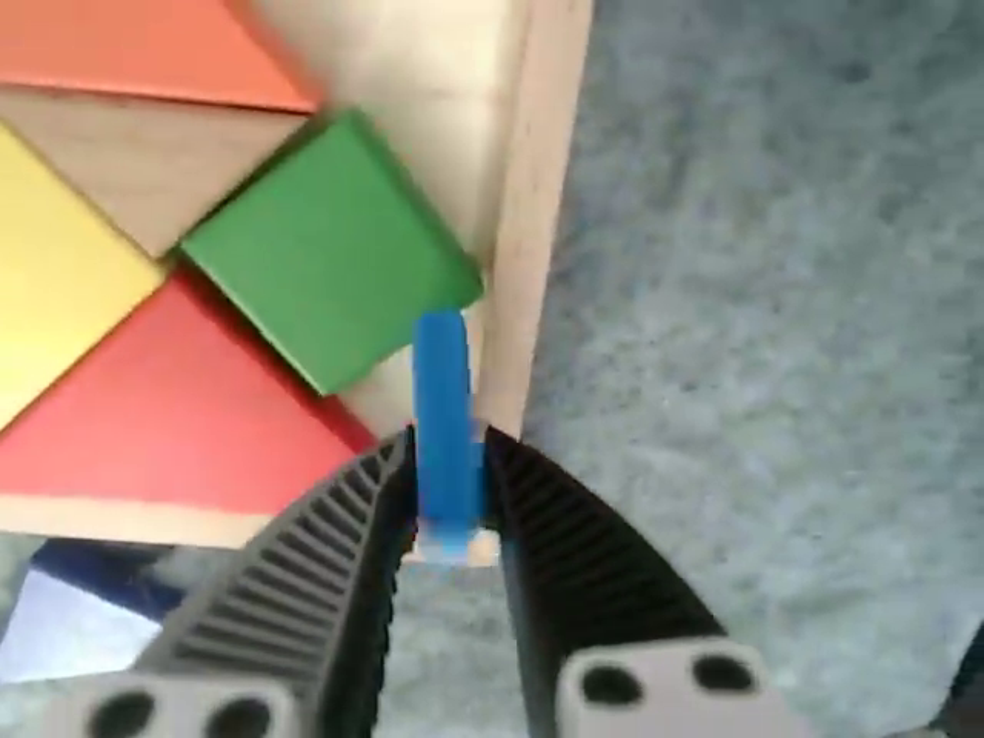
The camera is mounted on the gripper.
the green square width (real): 1.4 in
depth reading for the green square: 4.3 in
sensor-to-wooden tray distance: 4.4 in
